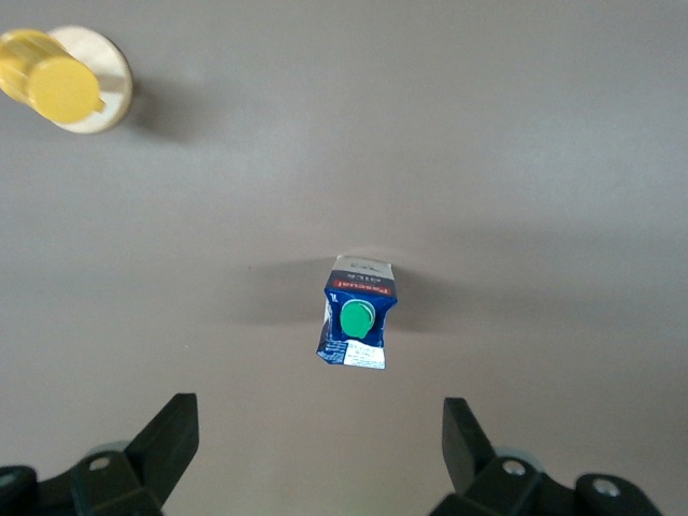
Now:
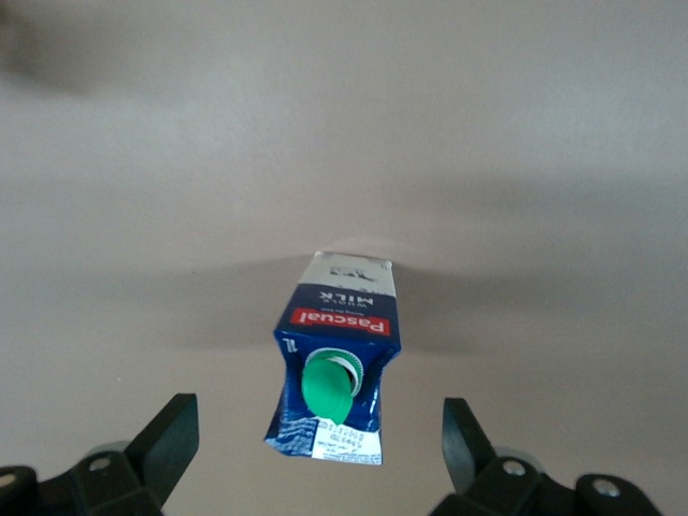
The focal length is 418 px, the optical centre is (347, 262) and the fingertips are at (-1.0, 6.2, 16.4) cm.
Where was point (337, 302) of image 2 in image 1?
[358, 279]
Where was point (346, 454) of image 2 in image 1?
[364, 361]
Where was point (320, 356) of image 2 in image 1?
[351, 303]
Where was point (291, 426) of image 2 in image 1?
[333, 344]
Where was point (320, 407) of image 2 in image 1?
[351, 330]
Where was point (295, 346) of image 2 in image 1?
[336, 298]
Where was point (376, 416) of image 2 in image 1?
[382, 339]
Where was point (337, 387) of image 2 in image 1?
[361, 318]
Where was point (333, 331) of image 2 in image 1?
[358, 291]
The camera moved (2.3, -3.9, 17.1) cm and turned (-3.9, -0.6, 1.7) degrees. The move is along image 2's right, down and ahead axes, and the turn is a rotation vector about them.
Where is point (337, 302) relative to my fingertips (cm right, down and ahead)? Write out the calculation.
Same point in image 1: (358, 279)
Lens distortion: small
Without the rotation = (358, 279) rotated by (3.9, 0.6, -1.7) degrees = (362, 250)
Disparity in y = 250 - 302 = -52 px
Pixels from centre = 250 - 262 = -12 px
Depth = (focal length * move down - pixels from centre * move ahead) / disparity = (418 * (-3.9) - (-12) * 17.1) / (-52) = (-1630.2 - (-205.2)) / (-52) = -1425 / (-52) = 27.4 cm
Right of the camera = (x - centre x) * depth / focal length = (337 - 347) * 27.4 / 418 = -0.7 cm
Down from the camera = (y - centre y) * depth / focal length = (302 - 262) * 27.4 / 418 = 2.6 cm
Offset = (right, down, depth) - fingertips = (-0.7, 2.6, 27.4) - (-1.0, 6.2, 16.4) = (0.3, -3.6, 11.0) cm
Between the fingers? no
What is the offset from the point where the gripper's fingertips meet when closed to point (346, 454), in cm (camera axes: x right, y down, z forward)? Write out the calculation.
Same point in image 1: (364, 361)
Lens distortion: small
Without the rotation = (364, 361) rotated by (3.9, 0.6, -1.7) degrees = (371, 331)
Disparity in y = 331 - 454 = -123 px
Pixels from centre = 331 - 262 = 69 px
Depth = (focal length * move down - pixels from centre * move ahead) / disparity = (418 * (-3.9) - 69 * 17.1) / (-123) = (-1630.2 - 1179.9) / (-123) = -2810.1 / (-123) = 22.8 cm
Right of the camera = (x - centre x) * depth / focal length = (346 - 347) * 22.8 / 418 = -0.1 cm
Down from the camera = (y - centre y) * depth / focal length = (454 - 262) * 22.8 / 418 = 10.5 cm
Offset = (right, down, depth) - fingertips = (-0.1, 10.5, 22.8) - (-1.0, 6.2, 16.4) = (0.9, 4.3, 6.4) cm
Between the fingers? no
